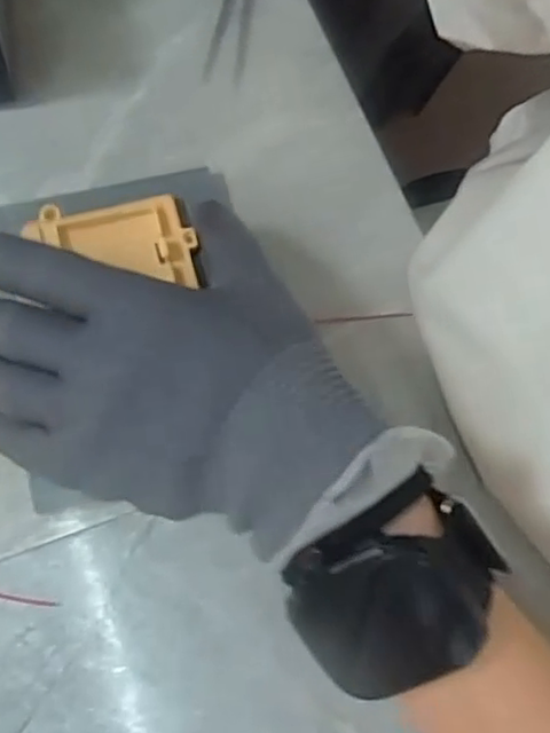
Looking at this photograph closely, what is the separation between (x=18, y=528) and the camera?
304 millimetres

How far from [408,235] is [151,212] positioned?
133mm

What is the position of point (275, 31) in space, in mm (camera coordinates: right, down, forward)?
(-1, -171, 370)

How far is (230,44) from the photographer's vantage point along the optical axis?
1.200ft

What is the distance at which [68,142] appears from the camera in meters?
0.338

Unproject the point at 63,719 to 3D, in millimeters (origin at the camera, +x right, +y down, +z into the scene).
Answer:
(-85, 139, 292)

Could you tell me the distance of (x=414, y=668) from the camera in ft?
0.751

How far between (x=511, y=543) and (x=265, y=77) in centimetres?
24.1

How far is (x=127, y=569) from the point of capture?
308 mm

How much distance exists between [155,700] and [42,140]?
0.826 ft

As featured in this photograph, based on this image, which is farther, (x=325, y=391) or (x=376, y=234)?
(x=376, y=234)

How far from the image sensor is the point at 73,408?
0.238 m

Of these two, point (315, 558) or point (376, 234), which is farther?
point (376, 234)

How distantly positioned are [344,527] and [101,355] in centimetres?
9.2

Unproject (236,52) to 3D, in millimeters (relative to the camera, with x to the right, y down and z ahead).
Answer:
(-21, -159, 365)

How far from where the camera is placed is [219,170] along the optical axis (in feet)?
1.159

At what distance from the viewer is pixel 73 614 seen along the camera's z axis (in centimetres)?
30.1

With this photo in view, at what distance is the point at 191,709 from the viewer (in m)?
0.302

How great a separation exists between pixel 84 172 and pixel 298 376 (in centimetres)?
16.3

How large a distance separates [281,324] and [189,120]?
6.04 inches
